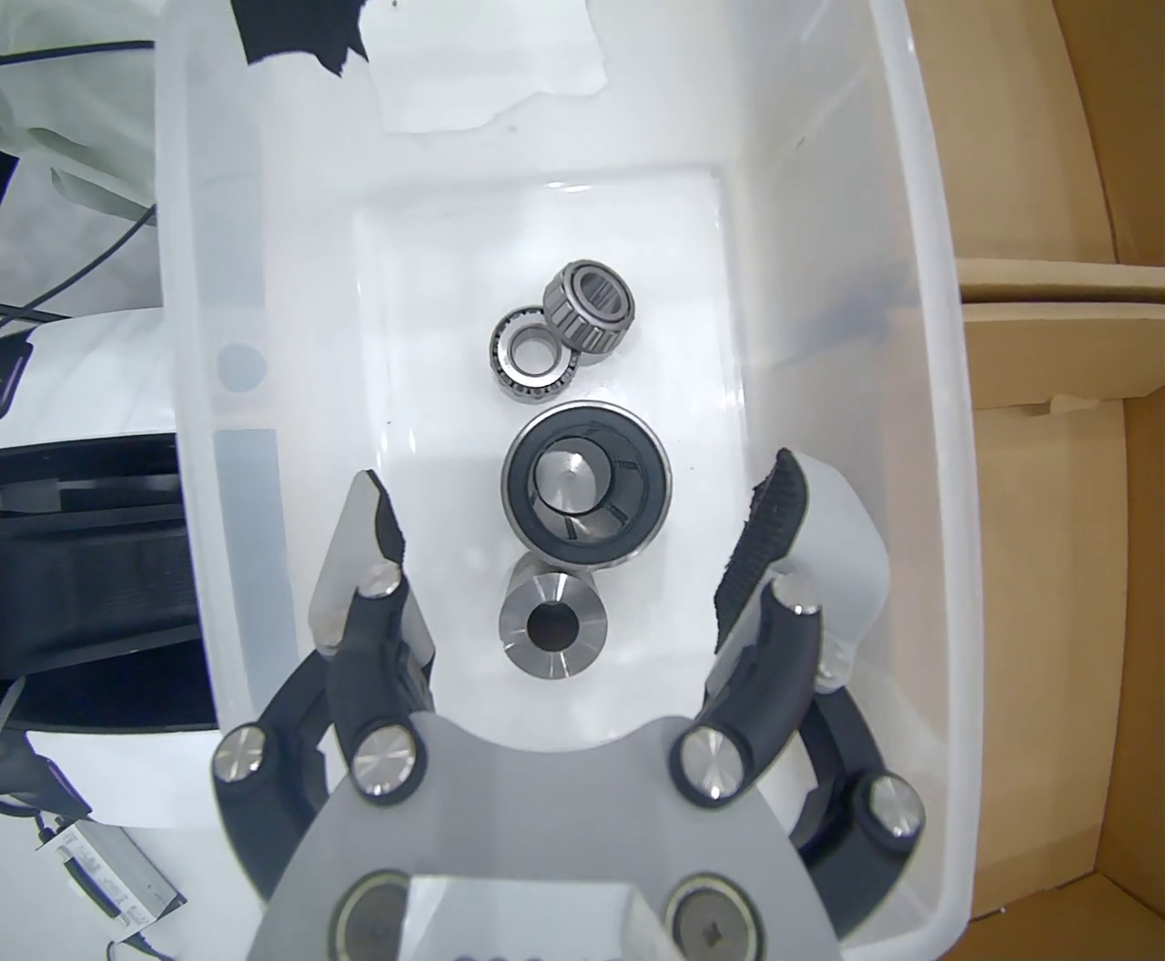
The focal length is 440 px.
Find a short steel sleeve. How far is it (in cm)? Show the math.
Location: (552, 625)
Edges: (536, 676), (570, 571)
Apparent span = sqrt((570 - 536)^2 + (676 - 571)^2) = 110 px
Physical span: about 3.7 cm
Distance from the camera = focal length * physical span / apparent span = 440 * 3.7 / 110 = 14.8 cm
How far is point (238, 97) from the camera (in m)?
0.120
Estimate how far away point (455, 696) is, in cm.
19.8
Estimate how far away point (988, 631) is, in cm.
20.0
